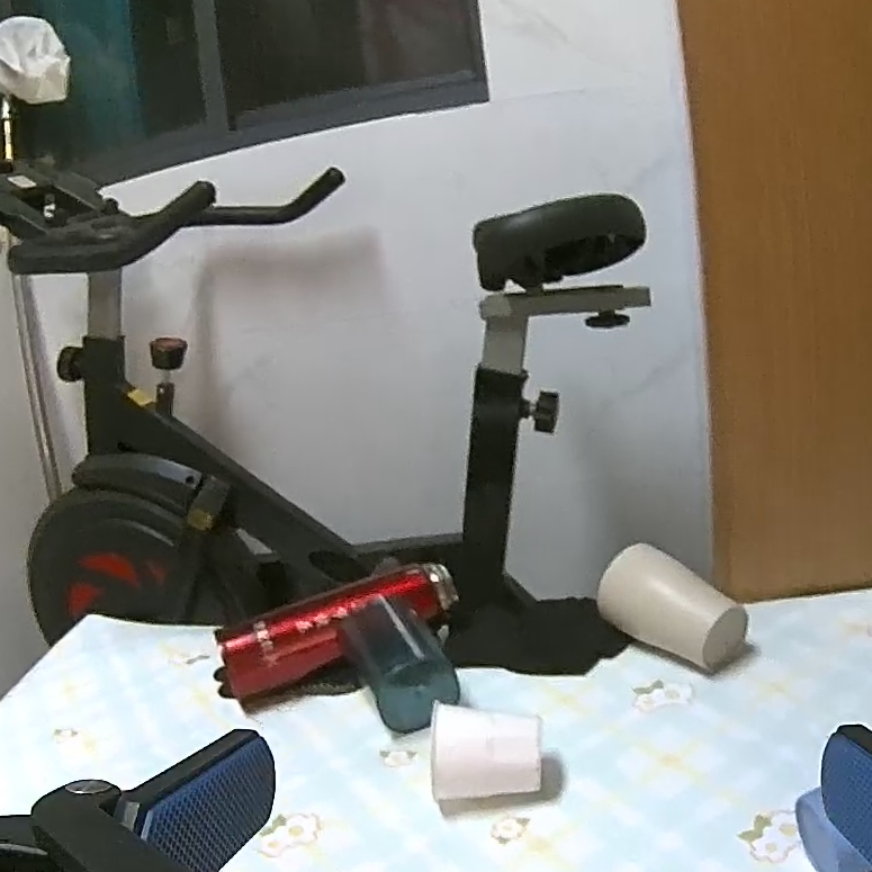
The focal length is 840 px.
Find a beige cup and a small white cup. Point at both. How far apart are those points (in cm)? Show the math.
Beige cup: at (673, 609), depth ≈ 63.0 cm
Small white cup: at (484, 753), depth ≈ 49.8 cm
Gap in the image plane ≈ 15.2 cm
Depth gap = 63.0 - 49.8 = 13.2 cm
Distance = √(gap in the image plane² + depth gap²) = √(15.2² + 13.2²) = 20.1 cm
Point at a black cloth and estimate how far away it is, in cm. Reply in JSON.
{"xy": [544, 635], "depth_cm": 69.4}
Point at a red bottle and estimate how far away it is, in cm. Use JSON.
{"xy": [330, 631], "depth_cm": 65.6}
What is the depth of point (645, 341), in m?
1.332
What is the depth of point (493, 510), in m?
1.109
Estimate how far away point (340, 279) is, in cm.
132.4
